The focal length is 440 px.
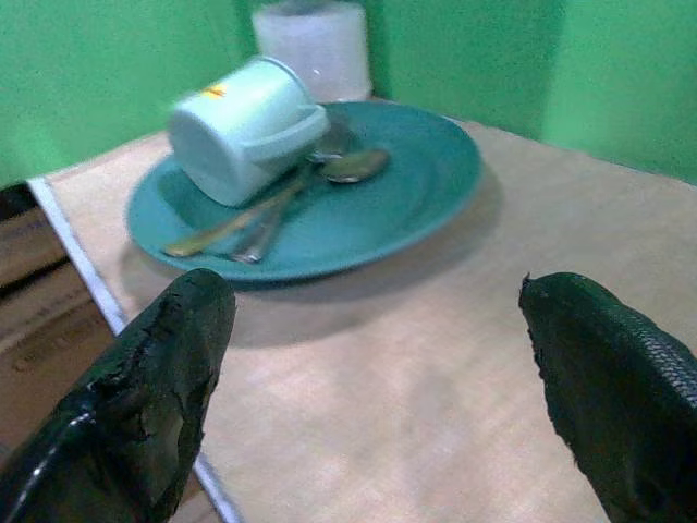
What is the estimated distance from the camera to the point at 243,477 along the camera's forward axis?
0.157 meters

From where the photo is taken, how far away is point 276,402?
18.0 cm

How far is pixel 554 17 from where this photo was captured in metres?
0.294

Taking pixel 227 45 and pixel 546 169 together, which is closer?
pixel 546 169

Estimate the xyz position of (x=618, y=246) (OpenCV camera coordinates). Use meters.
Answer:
(0.140, -0.005, 0.229)

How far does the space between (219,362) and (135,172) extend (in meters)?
0.344

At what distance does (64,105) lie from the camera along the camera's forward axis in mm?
392

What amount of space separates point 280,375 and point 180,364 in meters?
0.124

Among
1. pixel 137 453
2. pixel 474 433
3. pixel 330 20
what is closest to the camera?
pixel 137 453

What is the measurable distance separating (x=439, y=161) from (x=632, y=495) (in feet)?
0.798

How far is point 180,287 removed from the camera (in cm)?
8.5

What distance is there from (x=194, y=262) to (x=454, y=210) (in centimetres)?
13.7

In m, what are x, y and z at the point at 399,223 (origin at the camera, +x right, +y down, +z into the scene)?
(0.029, -0.019, 0.255)

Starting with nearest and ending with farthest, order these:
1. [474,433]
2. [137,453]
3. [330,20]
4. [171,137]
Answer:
[137,453] → [474,433] → [171,137] → [330,20]

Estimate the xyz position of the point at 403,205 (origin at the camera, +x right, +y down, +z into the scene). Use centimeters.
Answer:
(3.3, -3.1, 27.0)

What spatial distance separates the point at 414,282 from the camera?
0.739 ft

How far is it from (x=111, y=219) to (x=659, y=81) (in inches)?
14.53

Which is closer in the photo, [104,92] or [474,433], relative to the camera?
[474,433]

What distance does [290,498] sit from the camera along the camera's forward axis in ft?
0.491

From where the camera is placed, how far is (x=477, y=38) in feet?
1.130

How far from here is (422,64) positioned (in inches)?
15.77

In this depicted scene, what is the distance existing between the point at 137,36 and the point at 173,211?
21.5cm

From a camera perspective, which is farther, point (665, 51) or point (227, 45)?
point (227, 45)
